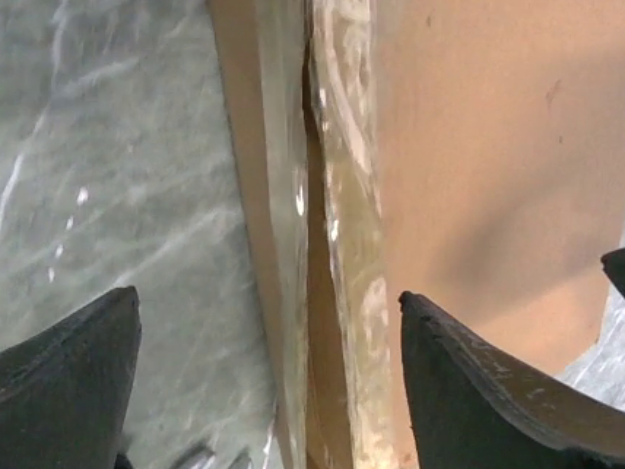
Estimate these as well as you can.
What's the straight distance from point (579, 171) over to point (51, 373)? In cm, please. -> 23.7 centimeters.
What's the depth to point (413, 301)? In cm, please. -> 13.9 centimeters.
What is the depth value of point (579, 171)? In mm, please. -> 269 millimeters.
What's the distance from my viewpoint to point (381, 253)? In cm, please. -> 21.2 centimeters.
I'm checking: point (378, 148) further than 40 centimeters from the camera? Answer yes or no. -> No.
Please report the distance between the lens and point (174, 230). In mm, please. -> 236 millimeters.
